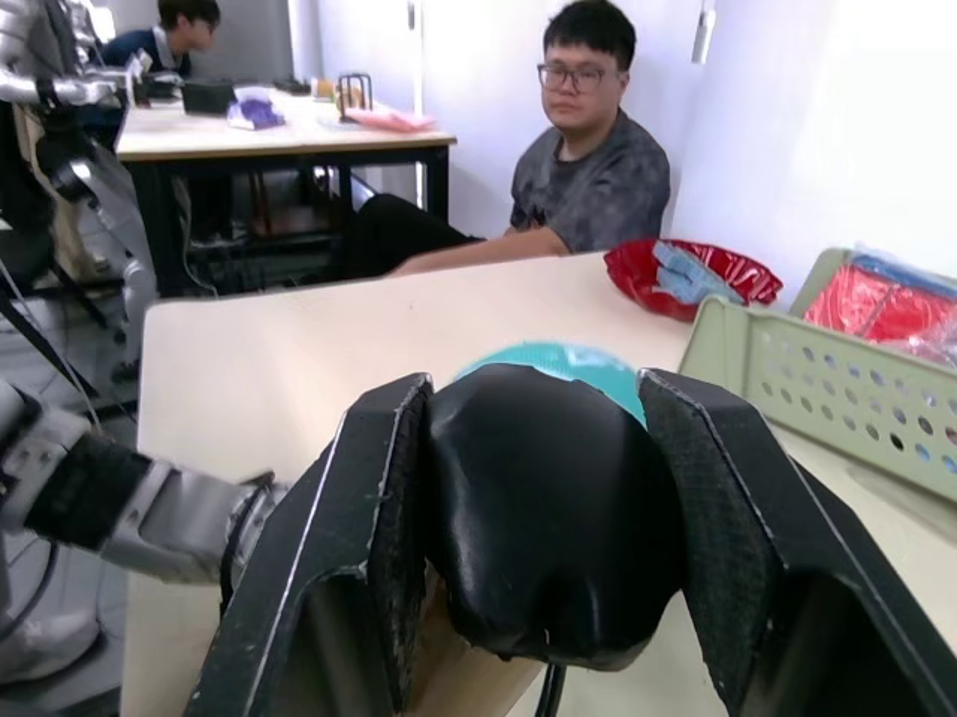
Question: Is the breadth of the black handle at column 548, row 510 smaller than 2 inches? Write 1 for yes and 0 for no.
Answer: 1

